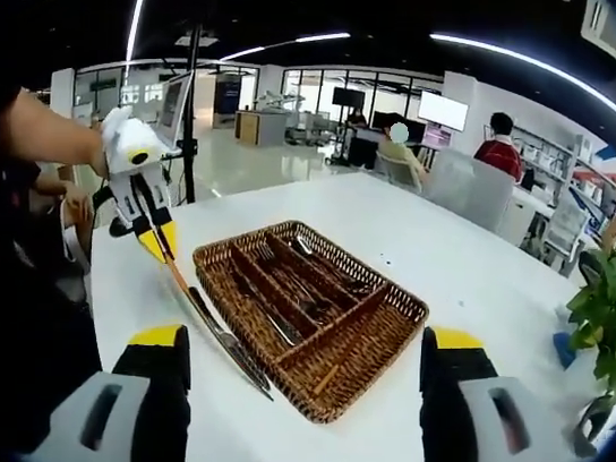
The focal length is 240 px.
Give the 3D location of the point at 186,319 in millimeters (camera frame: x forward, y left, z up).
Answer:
(325, 191, -142)

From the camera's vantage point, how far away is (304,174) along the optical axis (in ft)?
12.17

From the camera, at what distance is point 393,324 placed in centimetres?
36.8

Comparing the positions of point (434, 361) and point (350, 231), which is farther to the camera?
point (350, 231)

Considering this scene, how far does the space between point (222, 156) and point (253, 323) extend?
4311mm

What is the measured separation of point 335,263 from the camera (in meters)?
0.48

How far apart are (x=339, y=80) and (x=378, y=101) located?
1228 millimetres

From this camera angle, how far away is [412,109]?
16.605ft

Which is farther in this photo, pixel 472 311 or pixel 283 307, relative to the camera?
pixel 472 311

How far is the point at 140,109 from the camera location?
14.967 feet

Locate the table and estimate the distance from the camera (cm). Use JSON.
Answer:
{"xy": [459, 254], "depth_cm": 61.7}

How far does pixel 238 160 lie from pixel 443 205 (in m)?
3.68

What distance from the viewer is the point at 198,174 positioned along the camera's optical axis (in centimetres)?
319.5

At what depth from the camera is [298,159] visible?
4.53 meters

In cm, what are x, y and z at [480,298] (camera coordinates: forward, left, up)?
(45.0, -41.6, -16.5)

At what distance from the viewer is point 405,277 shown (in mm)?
500

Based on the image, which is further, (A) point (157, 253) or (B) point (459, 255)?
(B) point (459, 255)

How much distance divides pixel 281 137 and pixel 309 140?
747 millimetres
